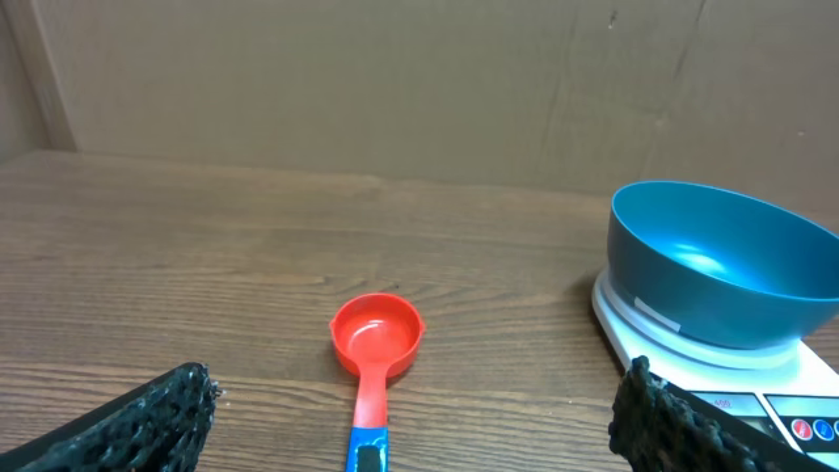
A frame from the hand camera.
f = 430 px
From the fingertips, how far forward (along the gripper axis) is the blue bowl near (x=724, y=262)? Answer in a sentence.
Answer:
The along-axis distance from the fingertips to the blue bowl works out to 26.0 centimeters.
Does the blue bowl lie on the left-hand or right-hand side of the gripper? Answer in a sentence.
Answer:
To center on the blue bowl, the arm must translate right.
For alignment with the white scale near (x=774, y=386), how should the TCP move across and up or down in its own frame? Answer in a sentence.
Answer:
To line the gripper up with the white scale near (x=774, y=386) in its own frame, it should move 24.5 centimeters to the right and 14.9 centimeters down.
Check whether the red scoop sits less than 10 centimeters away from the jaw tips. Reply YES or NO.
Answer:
NO
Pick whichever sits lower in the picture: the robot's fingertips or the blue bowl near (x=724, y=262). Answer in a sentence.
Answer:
In the picture, the robot's fingertips appear lower than the blue bowl near (x=724, y=262).
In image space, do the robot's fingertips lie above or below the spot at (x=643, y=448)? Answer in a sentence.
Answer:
In the photo, the robot's fingertips are above the spot at (x=643, y=448).
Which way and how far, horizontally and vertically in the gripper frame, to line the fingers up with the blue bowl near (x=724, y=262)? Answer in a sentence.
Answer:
To center the blue bowl near (x=724, y=262) on the tool axis, the gripper moves 27.3 centimeters to the right and 11.5 centimeters down.
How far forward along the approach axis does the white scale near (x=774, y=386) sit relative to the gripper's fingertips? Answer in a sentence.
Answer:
The forward distance from the fingertips along the gripper's pointing direction to the white scale is 14.7 centimeters.
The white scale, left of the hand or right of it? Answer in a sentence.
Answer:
To line up with the white scale, the gripper must shift right.
